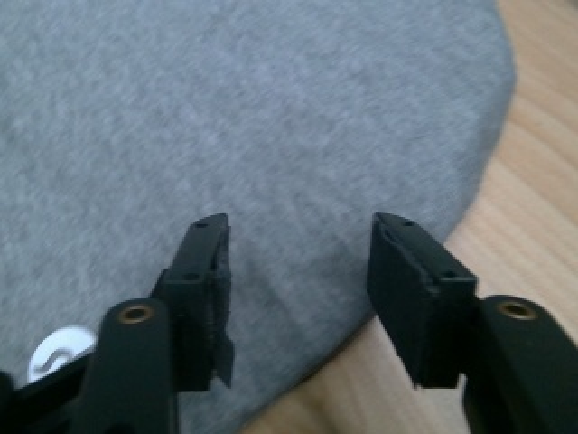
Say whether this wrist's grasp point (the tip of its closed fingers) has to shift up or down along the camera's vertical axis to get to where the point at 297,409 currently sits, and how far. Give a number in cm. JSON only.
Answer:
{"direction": "down", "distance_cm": 4.4}

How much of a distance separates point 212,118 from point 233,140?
0.012m

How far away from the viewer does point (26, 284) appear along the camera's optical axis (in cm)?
10.8

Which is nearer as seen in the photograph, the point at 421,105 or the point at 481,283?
the point at 481,283

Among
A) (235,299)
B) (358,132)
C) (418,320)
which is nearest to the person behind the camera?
(418,320)

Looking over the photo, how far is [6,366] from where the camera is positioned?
0.098m

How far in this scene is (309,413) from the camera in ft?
0.338

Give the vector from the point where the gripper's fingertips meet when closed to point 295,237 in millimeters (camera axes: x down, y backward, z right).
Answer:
(0, -9, -1)

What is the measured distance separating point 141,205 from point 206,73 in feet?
0.187

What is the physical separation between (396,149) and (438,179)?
0.017m

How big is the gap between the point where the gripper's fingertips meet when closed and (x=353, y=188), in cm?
3.0

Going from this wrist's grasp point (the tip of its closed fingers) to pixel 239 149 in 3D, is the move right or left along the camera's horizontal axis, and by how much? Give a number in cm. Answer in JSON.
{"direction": "left", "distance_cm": 1.9}

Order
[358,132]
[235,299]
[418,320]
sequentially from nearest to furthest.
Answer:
1. [418,320]
2. [235,299]
3. [358,132]

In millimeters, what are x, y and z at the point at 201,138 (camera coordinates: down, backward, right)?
(-27, -133, -30)

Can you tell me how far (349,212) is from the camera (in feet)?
0.415

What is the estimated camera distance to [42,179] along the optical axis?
121 millimetres

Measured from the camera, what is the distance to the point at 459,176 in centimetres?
13.6

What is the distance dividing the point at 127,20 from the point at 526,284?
0.171m

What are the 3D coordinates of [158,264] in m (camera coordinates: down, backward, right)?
(0.014, -0.114, -0.039)

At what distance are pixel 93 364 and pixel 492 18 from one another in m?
0.192

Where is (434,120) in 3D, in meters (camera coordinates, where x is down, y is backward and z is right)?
(-0.035, -0.144, 0.052)

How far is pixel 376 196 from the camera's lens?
130 mm

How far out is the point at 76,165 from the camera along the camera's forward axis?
12.5 cm

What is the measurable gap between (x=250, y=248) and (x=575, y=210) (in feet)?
0.355

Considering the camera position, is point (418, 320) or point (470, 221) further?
point (470, 221)

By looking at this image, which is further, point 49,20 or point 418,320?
point 49,20

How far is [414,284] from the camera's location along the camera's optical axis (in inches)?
2.90
